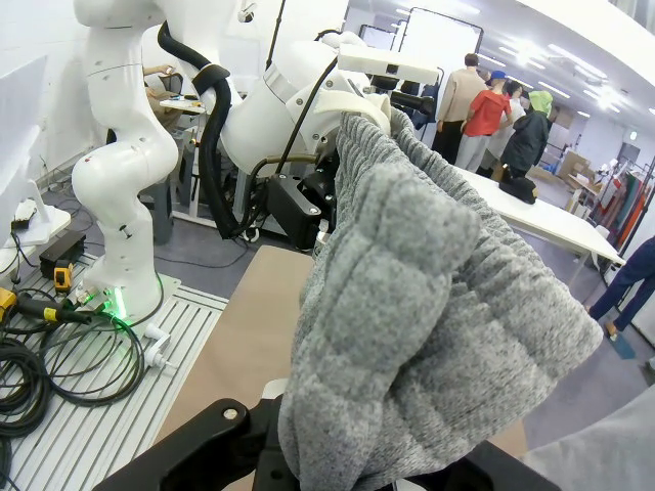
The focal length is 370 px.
1. Let me know whether pixel 233,311 is farther from the camera than 1.5 m. Answer in JSON.
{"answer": false}
2. Between pixel 618,389 and pixel 233,311, what's the distance (m)? Answer in JSON.
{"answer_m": 2.705}
3. Tell me which of pixel 618,389 and pixel 379,30 sits nearer to the lens. Answer in JSON.
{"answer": "pixel 618,389"}
4. What depth does the camera see pixel 415,450 at (m)? Answer in JSON.
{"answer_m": 0.069}
5. How far away does pixel 237,272 sit from the point where this was shot (m)? Answer in JSON.
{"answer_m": 2.183}
6. Measure how far pixel 102,118 and pixel 49,475 are from each other. Use m. Answer in JSON.
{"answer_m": 0.647}
